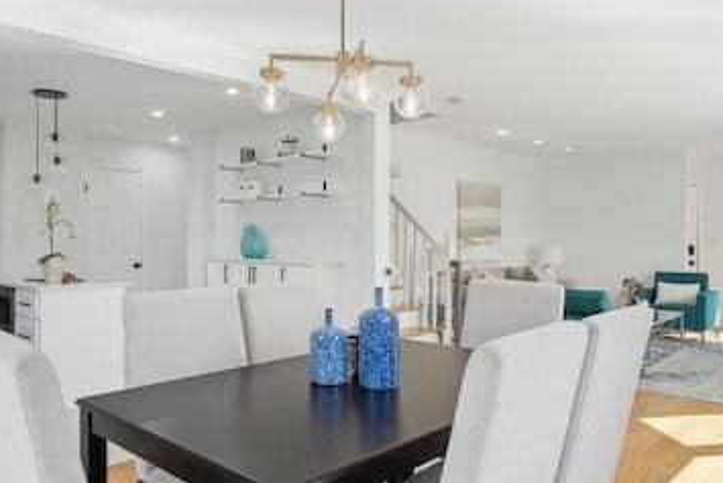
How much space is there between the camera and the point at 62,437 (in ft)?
3.47

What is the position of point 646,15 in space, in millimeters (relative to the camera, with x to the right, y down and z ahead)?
(1464, -1163, 3271)

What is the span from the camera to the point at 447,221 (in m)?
7.22

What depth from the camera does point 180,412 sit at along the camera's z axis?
5.41ft

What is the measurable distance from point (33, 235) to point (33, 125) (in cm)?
107

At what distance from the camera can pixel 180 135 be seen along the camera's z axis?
6.51m

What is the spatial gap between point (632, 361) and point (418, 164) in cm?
521

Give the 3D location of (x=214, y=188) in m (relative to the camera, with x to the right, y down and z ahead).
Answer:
(-1.49, -0.53, 6.22)

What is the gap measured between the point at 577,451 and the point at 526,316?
43.7 inches

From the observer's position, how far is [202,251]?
6.32m

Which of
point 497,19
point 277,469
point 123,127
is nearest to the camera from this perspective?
point 277,469

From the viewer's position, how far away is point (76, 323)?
3695mm

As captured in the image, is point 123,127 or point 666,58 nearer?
point 666,58

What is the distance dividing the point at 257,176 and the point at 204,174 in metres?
0.76

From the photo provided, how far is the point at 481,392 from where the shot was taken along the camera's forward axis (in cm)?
110

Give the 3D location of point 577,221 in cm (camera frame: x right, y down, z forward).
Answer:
(311, -29, 913)

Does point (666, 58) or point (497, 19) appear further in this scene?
point (666, 58)

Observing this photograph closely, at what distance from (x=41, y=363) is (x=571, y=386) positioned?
1.08 m

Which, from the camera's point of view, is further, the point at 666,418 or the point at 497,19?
the point at 666,418

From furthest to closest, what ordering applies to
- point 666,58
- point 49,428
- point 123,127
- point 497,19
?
point 123,127 > point 666,58 > point 497,19 > point 49,428

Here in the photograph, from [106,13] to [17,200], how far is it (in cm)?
341

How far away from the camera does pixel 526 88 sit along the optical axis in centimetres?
484

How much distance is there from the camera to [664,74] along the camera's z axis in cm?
442
